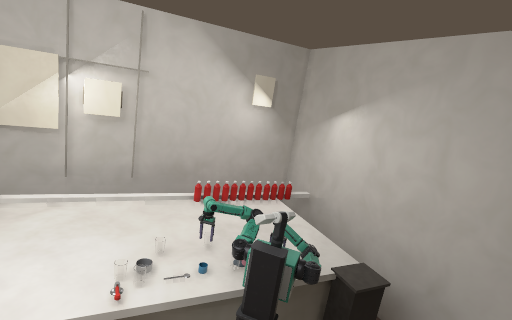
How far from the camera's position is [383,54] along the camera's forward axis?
116.31 inches

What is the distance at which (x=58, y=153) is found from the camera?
3105 millimetres

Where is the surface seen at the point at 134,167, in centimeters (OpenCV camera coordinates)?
(-142.3, 8.8, 347.1)

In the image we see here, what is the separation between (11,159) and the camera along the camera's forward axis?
2947mm

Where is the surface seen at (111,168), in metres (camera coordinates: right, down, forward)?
(-1.642, 0.097, 3.366)

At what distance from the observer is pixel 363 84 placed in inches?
124.87

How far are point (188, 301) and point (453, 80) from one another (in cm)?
251.0

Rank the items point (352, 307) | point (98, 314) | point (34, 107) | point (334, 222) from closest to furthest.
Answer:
point (98, 314)
point (352, 307)
point (34, 107)
point (334, 222)

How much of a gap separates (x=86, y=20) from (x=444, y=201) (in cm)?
363.3

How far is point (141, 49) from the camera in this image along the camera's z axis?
3.174 meters

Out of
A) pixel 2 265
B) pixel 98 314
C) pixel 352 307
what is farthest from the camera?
pixel 352 307

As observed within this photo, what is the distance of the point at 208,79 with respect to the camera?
3.562 m

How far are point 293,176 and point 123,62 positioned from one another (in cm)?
259.1

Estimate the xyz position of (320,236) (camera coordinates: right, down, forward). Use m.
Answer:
(0.603, 0.716, 2.771)

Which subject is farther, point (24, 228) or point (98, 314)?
point (24, 228)

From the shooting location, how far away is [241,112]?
385.8 centimetres

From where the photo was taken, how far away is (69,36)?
288.0 centimetres

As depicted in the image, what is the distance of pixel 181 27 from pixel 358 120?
7.217ft

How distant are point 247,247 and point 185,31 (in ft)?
8.766

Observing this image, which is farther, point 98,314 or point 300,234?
point 300,234

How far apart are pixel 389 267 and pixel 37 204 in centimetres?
319.2

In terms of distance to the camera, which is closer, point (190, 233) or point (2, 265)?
point (2, 265)

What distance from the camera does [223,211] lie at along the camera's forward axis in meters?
1.722
